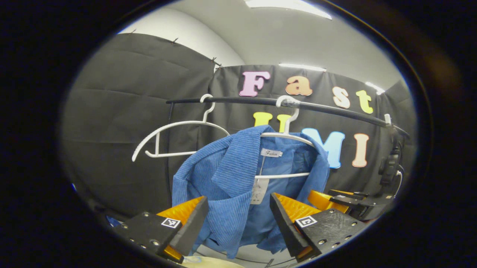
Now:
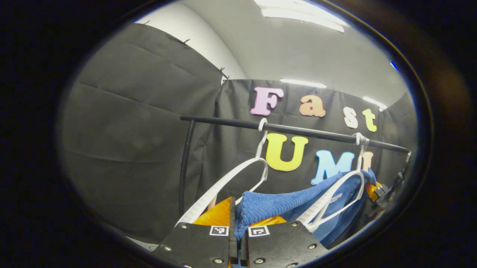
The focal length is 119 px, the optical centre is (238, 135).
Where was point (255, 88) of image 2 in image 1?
[244, 73]
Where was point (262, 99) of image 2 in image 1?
[250, 82]
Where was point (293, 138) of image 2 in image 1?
[278, 116]
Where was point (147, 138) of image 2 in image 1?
[148, 123]
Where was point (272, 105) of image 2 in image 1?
[259, 87]
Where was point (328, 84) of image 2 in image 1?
[327, 68]
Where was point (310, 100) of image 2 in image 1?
[296, 81]
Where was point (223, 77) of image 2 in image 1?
[216, 66]
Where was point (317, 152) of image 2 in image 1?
[303, 130]
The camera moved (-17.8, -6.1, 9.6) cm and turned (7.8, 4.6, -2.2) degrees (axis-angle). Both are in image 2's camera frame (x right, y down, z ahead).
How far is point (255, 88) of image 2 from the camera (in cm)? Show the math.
Match in image 1: (244, 73)
Lens distortion: too large to triangulate
Depth ~ 108.7 cm
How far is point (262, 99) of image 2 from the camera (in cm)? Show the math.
Match in image 1: (250, 82)
Lens distortion: too large to triangulate
Depth ~ 103.8 cm
